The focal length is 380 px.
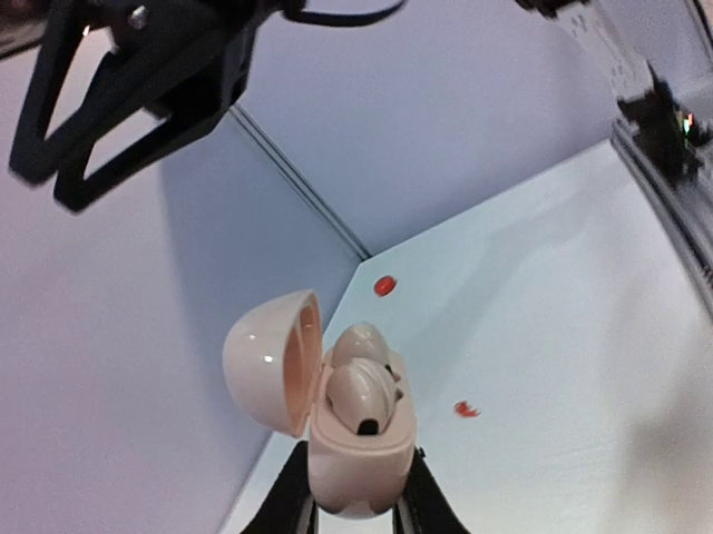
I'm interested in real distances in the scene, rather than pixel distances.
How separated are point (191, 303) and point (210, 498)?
0.358 metres

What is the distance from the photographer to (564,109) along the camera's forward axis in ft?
2.200

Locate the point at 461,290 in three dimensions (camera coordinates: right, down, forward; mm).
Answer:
(182, 50, 621)

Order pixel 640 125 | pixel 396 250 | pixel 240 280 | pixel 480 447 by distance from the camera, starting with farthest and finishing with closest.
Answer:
1. pixel 396 250
2. pixel 240 280
3. pixel 640 125
4. pixel 480 447

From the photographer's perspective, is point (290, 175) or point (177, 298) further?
point (290, 175)

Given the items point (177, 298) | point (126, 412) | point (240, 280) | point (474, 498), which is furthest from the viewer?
point (240, 280)

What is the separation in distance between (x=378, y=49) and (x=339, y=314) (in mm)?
606

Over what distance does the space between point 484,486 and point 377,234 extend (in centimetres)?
79.1

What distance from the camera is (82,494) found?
389 millimetres

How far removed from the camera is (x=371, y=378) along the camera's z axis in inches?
2.83

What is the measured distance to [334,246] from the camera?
1.022 m

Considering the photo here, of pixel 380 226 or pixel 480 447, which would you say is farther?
pixel 380 226

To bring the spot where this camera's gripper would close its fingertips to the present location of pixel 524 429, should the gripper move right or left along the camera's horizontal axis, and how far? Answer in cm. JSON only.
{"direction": "right", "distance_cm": 17.7}

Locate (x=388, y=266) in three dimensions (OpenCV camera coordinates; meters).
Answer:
(0.082, 0.012, 0.901)

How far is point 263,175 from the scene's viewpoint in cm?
92.5

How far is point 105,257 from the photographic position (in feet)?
1.839

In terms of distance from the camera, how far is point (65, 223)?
0.518 m

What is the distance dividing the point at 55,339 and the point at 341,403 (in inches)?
23.82

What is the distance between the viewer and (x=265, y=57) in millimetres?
813

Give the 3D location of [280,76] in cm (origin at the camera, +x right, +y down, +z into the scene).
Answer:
(-17.8, -44.9, 83.5)

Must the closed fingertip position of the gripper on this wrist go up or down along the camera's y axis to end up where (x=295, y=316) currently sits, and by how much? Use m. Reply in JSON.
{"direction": "up", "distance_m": 0.040}

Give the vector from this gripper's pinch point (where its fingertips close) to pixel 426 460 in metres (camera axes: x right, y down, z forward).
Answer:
(0.084, 0.179, 0.304)

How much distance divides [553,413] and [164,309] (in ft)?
2.014

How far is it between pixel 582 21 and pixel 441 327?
0.475 meters

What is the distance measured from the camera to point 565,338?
391 millimetres

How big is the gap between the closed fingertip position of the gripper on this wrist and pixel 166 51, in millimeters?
129

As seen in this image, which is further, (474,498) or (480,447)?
(480,447)
